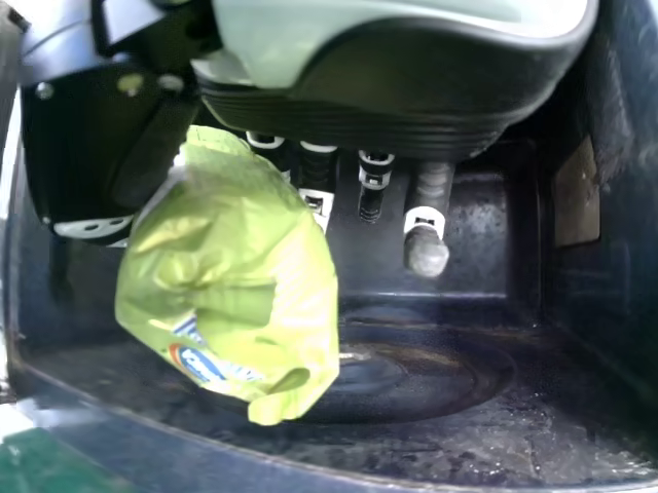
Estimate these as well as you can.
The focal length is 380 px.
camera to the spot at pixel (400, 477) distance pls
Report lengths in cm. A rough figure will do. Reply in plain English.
The estimated depth of the spot at pixel (400, 477) from the camera is 10 cm.

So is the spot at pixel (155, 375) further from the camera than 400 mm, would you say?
no

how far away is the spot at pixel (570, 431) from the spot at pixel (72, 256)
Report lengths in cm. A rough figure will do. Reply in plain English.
The distance separating the spot at pixel (72, 256) and the spot at pixel (570, 431) is roughly 29 cm.

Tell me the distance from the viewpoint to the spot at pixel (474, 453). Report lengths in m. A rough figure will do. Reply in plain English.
Measured from the camera, the spot at pixel (474, 453) is 0.11 m away.

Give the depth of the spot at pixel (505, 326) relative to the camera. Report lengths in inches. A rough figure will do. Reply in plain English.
The spot at pixel (505, 326) is at a depth of 14 in.

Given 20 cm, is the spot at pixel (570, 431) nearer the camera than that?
yes

